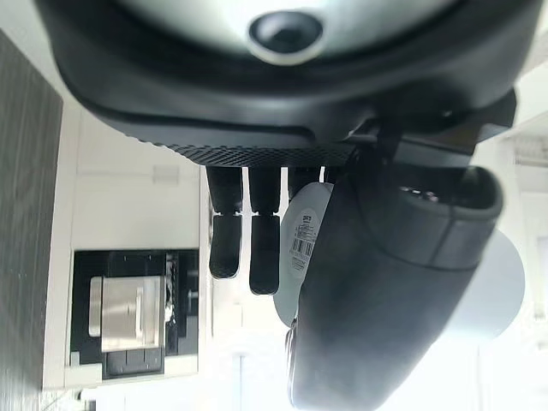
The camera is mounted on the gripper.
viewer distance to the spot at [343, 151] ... 3.4 inches.
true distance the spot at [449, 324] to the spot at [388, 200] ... 2.3 inches.
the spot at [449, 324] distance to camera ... 3.5 inches.
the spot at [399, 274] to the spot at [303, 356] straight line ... 1.7 inches.
